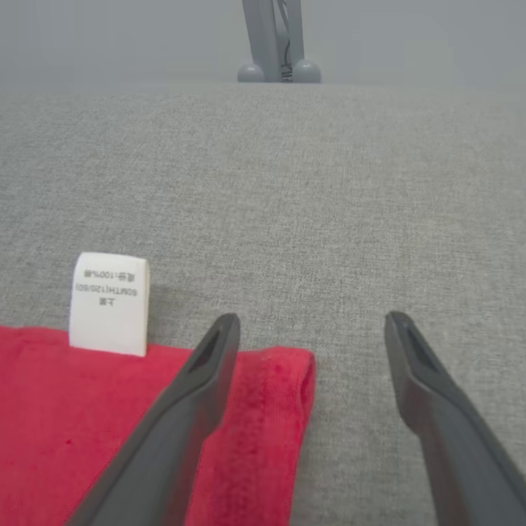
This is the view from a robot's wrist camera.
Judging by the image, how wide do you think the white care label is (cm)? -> Roughly 2.5 centimetres.
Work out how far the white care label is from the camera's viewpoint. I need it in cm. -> It's about 11.7 centimetres away.
